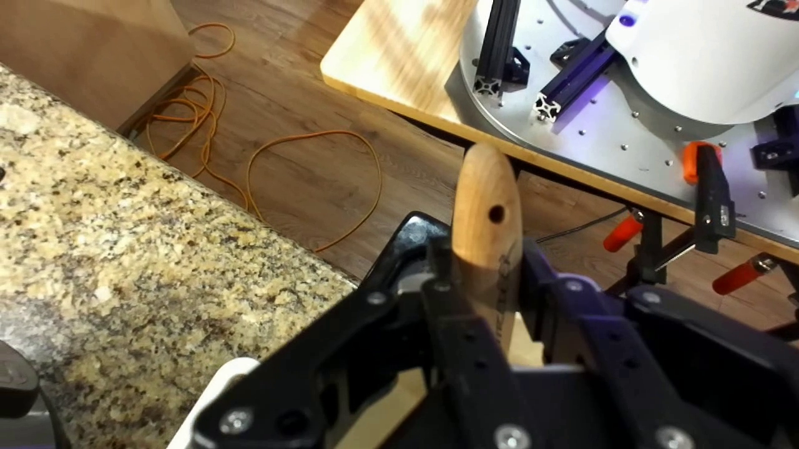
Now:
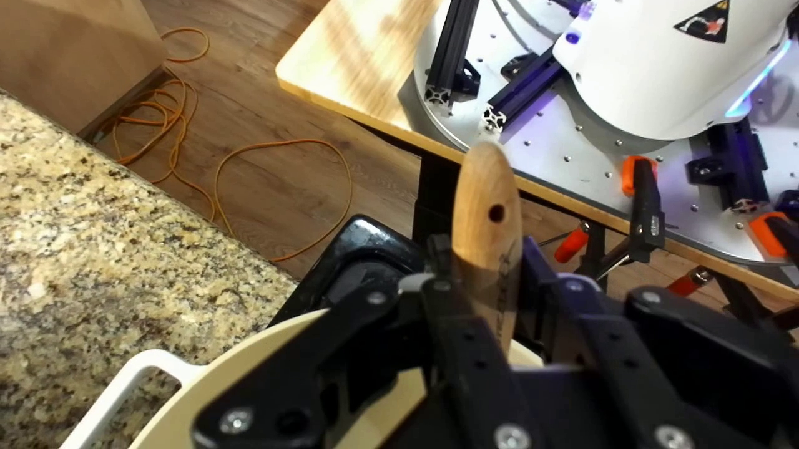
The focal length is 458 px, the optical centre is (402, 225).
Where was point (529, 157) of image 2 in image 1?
[584, 147]
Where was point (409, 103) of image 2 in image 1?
[457, 95]
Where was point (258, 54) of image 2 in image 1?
[282, 46]
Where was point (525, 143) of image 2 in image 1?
[580, 133]
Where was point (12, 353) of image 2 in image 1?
[85, 355]
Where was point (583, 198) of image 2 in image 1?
[642, 187]
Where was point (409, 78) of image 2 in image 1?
[455, 69]
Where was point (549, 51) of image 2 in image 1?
[602, 35]
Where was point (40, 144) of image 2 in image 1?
[96, 149]
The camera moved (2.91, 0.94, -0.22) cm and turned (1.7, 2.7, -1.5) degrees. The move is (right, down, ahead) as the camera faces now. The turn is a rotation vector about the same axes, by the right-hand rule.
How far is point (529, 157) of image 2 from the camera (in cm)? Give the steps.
Match in image 1: (584, 147)
Lens distortion: small
With the camera's turn undone = (584, 147) rotated by (-1.7, -2.7, 1.5) degrees = (560, 167)
Shift in x = 560 - 529 = 31 px
Pixels from centre = 560 - 402 = 158 px
Depth = (focal length * move right - pixels from centre * move ahead) / shift = (458 * 2.91 - 158 * (-0.22)) / 31 = (1332.78 - (-34.76)) / 31 = 1367.54 / 31 = 44.1 cm
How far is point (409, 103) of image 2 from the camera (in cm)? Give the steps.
Match in image 1: (457, 95)
Lens distortion: small
With the camera's turn undone = (457, 95) rotated by (-1.7, -2.7, 1.5) degrees = (438, 111)
Shift in x = 438 - 409 = 29 px
Pixels from centre = 438 - 402 = 36 px
Depth = (focal length * move right - pixels from centre * move ahead) / shift = (458 * 2.91 - 36 * (-0.22)) / 29 = (1332.78 - (-7.92)) / 29 = 1340.7 / 29 = 46.2 cm
